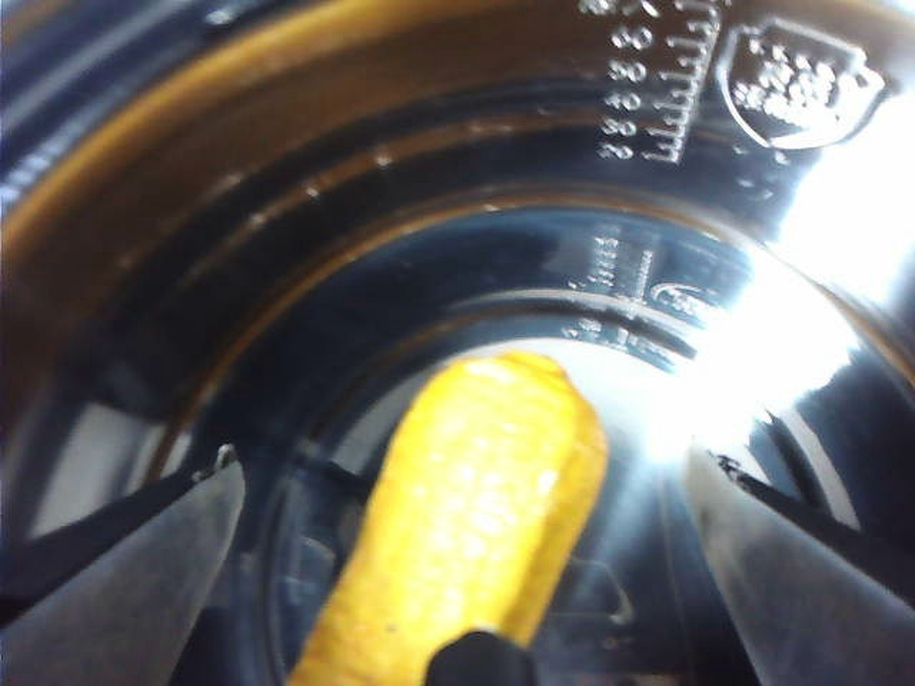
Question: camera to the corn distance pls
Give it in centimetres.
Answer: 11.2

